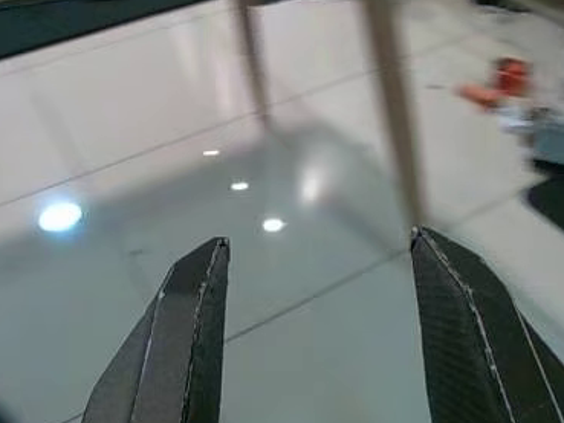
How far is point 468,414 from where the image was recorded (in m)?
0.08

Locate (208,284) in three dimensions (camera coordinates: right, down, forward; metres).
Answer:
(-0.011, 0.010, 0.090)

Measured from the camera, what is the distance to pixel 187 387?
0.240 feet

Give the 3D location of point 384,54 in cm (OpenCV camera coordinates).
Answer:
(13.5, -20.8, 81.3)

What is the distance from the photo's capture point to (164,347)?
0.08 metres

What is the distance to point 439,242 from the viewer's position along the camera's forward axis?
0.326ft

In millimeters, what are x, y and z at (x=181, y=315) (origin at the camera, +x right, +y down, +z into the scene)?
(-13, 14, 82)

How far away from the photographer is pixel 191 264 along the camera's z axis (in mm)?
97

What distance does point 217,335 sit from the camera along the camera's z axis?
0.301 feet

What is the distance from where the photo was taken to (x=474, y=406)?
7.9cm

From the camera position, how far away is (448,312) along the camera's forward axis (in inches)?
3.41

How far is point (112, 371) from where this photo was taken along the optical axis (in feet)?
0.26
